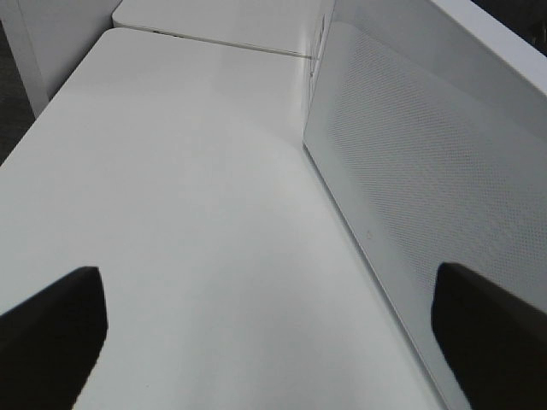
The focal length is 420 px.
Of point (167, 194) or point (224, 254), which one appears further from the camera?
point (167, 194)

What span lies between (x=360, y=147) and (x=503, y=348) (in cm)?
32.2

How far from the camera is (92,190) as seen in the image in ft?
1.484

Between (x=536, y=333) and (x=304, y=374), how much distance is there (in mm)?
296

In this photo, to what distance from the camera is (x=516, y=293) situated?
254 mm

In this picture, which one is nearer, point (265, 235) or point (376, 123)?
point (376, 123)

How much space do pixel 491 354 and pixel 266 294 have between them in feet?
1.016

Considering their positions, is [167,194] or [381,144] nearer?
[381,144]

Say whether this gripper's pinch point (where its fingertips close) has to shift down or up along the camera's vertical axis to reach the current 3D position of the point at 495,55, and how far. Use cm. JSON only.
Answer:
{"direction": "up", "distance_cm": 10.6}

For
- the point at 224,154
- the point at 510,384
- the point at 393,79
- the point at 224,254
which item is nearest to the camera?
the point at 510,384

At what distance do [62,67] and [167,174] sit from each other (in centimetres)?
24.4

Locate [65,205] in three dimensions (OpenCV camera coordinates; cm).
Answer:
(-21.2, 1.9, 43.6)

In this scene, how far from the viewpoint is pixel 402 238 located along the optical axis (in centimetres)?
36.2

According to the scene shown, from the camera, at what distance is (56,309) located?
0.095 meters

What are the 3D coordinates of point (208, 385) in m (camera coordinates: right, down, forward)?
(-0.050, 0.157, 0.335)

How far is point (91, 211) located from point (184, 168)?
0.358 feet

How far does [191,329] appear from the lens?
1.192 ft

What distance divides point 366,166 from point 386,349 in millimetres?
163

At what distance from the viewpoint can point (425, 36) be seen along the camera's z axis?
29.3cm

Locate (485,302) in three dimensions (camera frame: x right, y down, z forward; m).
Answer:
(0.048, 0.026, 0.096)

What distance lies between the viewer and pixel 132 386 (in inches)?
12.94

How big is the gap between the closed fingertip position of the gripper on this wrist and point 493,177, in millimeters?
195

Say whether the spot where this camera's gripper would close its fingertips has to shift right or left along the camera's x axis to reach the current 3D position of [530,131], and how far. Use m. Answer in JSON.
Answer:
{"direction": "right", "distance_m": 0.138}

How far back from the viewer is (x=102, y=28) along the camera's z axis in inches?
26.46

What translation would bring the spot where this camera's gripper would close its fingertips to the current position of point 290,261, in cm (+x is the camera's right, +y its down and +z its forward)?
(1.8, 4.3, 29.8)

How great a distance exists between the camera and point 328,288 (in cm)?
40.4

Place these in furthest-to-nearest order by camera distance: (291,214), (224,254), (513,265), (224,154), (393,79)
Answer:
(224,154)
(291,214)
(224,254)
(393,79)
(513,265)
